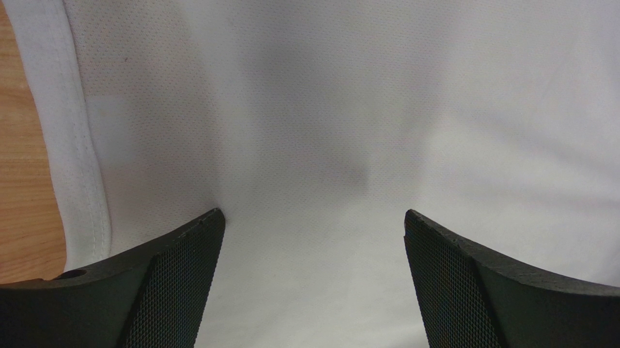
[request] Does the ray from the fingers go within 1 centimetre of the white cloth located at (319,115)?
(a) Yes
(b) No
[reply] b
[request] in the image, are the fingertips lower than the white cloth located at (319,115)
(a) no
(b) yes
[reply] b
